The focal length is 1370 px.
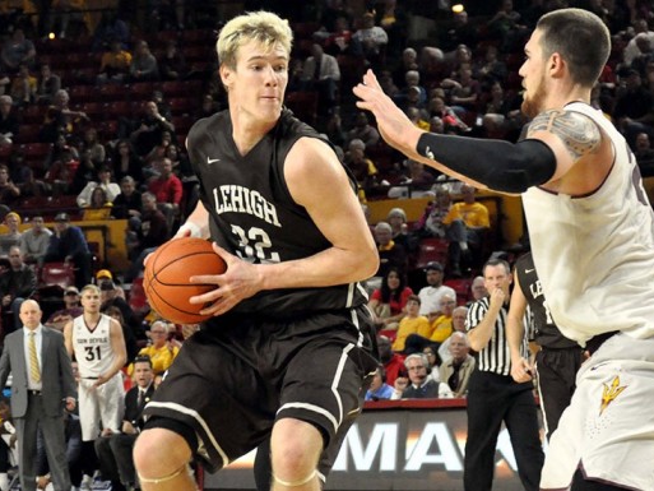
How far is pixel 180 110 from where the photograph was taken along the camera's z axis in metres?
21.9

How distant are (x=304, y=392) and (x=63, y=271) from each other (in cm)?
1330

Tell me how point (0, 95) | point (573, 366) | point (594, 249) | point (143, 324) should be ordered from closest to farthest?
point (594, 249), point (573, 366), point (143, 324), point (0, 95)

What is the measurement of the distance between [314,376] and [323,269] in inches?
15.0

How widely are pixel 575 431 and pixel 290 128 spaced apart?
152 cm

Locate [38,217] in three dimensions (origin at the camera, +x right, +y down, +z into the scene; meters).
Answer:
(-3.87, -0.38, 18.36)

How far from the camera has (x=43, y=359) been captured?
12.8 meters

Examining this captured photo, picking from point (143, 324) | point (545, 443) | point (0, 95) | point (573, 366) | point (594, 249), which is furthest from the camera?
point (0, 95)

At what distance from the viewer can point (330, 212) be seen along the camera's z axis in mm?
4762

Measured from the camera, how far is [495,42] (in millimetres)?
20180

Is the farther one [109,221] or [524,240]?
[109,221]

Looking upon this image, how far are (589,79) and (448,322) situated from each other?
9483 millimetres

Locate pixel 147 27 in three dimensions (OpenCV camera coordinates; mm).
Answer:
(-3316, -4022, 25208)

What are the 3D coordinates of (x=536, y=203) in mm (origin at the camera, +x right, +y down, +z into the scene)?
(645, -130, 4217)

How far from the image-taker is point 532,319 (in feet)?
30.0

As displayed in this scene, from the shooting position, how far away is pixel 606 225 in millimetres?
4139

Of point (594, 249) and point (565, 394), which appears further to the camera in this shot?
point (565, 394)

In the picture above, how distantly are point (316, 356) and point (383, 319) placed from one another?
32.2 ft

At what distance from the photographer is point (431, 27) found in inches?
882

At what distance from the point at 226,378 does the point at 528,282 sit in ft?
11.1

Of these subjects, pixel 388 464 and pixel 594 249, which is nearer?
pixel 594 249

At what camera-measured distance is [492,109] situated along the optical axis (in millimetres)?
17773

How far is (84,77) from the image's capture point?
23.4 meters
